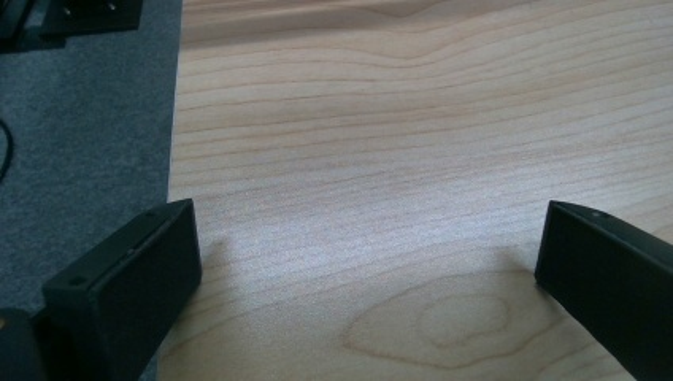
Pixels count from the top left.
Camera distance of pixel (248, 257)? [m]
around 0.098m
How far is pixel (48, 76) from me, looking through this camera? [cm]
around 103.6cm
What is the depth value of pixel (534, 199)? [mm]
around 106mm
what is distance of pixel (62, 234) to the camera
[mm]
around 811mm
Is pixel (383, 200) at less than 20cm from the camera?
yes
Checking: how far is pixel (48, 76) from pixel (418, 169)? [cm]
around 133.5cm
